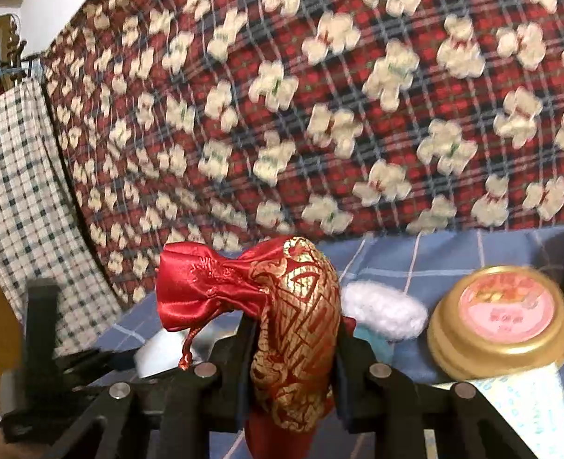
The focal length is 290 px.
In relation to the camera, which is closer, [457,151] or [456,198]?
[457,151]

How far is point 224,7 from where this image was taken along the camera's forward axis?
33.7cm

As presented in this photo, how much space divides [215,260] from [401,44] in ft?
1.054

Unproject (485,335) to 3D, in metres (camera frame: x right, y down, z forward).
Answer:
(0.128, 0.065, 0.138)

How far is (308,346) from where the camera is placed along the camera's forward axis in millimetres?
84

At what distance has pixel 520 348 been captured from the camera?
11.5 cm

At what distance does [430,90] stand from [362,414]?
34.1 cm

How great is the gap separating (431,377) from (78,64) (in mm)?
954

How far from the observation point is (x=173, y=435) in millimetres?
49

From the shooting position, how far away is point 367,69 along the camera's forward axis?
0.296 metres

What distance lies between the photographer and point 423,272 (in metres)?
0.306

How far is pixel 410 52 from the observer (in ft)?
0.864

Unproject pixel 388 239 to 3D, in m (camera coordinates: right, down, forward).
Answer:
(0.156, 0.013, 0.401)

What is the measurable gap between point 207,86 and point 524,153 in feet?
1.526

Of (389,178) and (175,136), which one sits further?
(175,136)

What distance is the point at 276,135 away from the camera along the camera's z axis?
393mm

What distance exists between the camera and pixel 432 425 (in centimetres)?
5.9

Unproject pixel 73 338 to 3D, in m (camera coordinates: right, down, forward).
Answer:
(-0.735, 0.369, 0.753)

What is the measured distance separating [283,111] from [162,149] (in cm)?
27.1

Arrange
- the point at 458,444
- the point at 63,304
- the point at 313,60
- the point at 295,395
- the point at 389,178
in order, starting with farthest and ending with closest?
the point at 63,304
the point at 389,178
the point at 313,60
the point at 295,395
the point at 458,444

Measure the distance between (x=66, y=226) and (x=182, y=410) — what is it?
972 millimetres

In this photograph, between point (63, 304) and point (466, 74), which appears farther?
point (63, 304)

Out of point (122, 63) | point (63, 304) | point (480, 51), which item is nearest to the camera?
point (480, 51)
